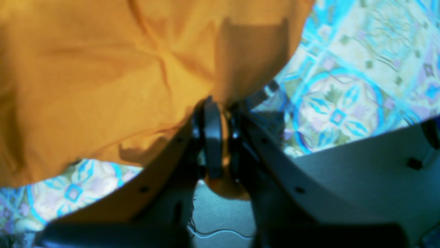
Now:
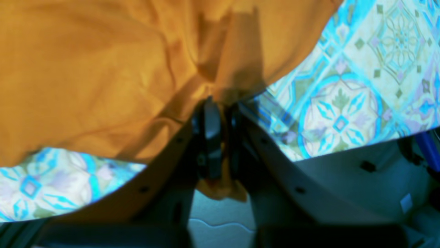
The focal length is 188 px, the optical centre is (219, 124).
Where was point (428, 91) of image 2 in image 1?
[432, 75]
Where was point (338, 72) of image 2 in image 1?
[326, 69]
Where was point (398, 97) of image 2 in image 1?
[398, 84]
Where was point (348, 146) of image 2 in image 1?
[350, 138]
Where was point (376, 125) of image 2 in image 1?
[378, 115]
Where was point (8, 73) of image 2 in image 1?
[54, 106]
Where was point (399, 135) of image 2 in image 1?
[407, 122]
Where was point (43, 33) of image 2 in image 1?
[75, 74]
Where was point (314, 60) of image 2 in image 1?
[299, 61]
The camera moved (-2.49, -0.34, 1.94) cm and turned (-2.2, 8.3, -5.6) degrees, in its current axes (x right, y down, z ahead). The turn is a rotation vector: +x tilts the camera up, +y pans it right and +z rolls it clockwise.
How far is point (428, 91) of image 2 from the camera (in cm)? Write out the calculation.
Match in image 1: (432, 75)
Lens distortion: too large to triangulate
Depth ≈ 18.2 cm
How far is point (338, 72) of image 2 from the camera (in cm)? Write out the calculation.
Match in image 1: (326, 69)
Lens distortion: small
Without the rotation = (326, 69) rotated by (2.2, -8.3, 5.6) degrees = (298, 74)
Parallax in x = 298 − 338 = -40 px
Pixels from centre = 298 − 219 = 79 px
Depth = (focal length × move right − pixels from centre × move ahead) / parallax = (188 × (-2.49) − 79 × 1.94) / (-40) = (-468.12 − 153.26) / (-40) = -621.38 / (-40) = 15.5 cm
